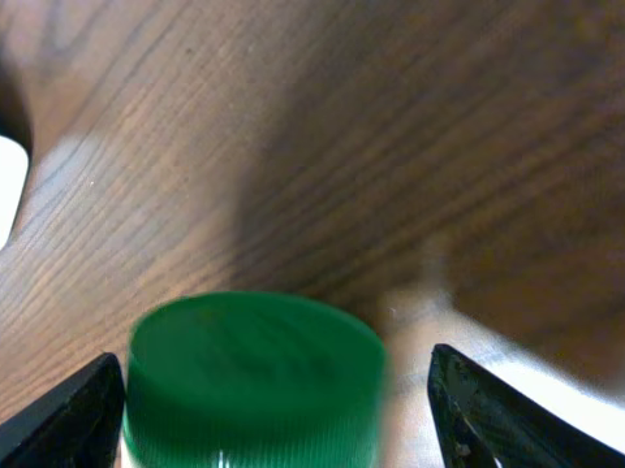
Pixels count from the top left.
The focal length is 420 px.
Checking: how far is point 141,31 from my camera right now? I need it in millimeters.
The depth is 159 mm.

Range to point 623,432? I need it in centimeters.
The camera is 10.3 cm from point 623,432.

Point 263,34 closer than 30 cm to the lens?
Yes.

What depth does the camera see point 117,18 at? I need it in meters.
Depth: 0.165 m.

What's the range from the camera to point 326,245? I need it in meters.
About 0.133 m from the camera.

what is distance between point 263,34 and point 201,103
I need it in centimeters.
Around 3.4 cm.

